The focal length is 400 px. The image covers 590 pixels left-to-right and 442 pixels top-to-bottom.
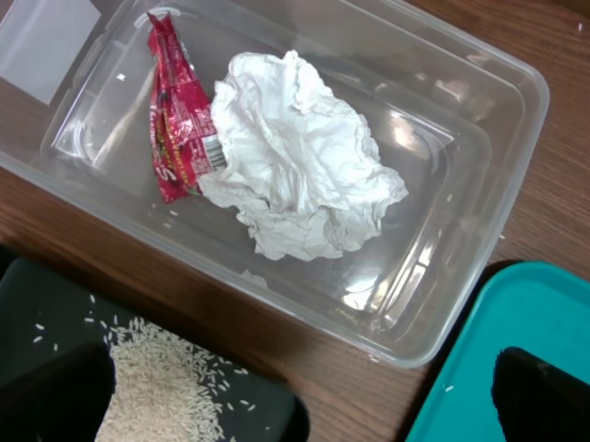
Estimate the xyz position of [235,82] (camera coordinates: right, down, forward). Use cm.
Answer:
(-4.4, -10.4, 30.1)

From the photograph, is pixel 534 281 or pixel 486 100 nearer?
pixel 486 100

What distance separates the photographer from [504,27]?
34.0 centimetres

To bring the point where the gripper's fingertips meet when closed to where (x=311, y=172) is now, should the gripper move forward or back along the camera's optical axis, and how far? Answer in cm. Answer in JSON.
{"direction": "forward", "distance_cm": 19.5}

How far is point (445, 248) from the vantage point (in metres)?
0.31

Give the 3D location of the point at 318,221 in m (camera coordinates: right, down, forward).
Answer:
(0.018, 0.000, 0.297)

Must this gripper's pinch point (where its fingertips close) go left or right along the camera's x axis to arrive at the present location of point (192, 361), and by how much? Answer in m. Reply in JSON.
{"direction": "left", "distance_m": 0.080}

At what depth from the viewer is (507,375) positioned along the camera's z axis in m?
0.09

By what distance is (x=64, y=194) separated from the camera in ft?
0.93

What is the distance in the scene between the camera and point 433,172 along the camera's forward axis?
32.2 cm

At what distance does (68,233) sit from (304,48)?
24.5cm

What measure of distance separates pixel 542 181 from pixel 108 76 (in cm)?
36.9

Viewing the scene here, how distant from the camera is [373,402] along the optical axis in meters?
0.31

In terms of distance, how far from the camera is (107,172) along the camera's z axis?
12.69 inches

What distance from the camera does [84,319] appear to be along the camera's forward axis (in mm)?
312

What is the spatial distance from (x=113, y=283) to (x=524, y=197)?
0.34 meters

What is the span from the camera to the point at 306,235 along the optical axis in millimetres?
299

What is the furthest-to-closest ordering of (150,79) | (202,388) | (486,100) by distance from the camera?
(150,79)
(202,388)
(486,100)

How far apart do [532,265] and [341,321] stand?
155 mm

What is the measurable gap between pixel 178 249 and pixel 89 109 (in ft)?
0.46

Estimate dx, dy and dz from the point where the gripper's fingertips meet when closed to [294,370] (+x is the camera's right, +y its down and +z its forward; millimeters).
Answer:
(-2, 82, 215)

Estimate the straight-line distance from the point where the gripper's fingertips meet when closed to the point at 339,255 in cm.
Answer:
20.9

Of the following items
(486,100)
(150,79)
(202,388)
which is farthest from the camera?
(150,79)

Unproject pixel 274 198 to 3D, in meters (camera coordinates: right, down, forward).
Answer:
(-0.015, -0.017, 0.297)

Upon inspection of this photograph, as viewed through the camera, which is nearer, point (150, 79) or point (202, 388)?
point (202, 388)

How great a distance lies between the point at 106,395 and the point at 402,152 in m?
0.28
